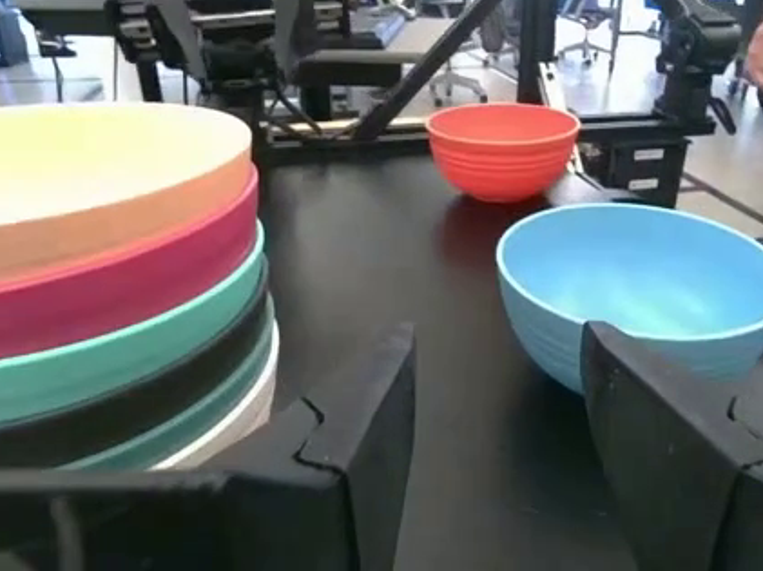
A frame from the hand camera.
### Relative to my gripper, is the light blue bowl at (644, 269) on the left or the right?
Right

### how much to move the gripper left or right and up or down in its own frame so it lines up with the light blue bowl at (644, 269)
Right by 11.3cm, then down by 8.3cm

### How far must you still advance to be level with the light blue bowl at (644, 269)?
24.9cm

